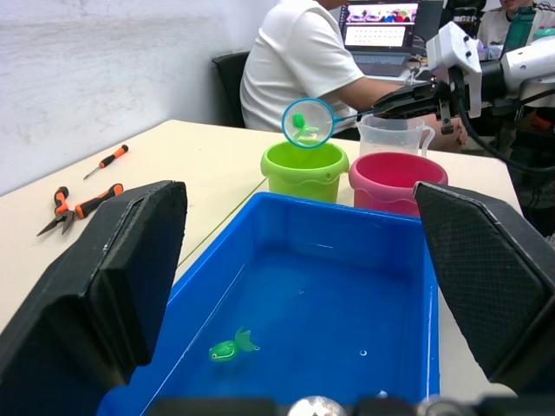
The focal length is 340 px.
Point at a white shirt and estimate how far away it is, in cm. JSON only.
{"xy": [299, 60], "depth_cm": 91.0}
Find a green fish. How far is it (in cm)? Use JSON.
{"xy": [226, 350], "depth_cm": 27.8}
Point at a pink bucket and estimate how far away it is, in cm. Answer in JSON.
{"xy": [378, 191], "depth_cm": 36.5}
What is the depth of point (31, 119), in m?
0.62
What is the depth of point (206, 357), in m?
0.28
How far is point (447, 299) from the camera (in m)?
0.08
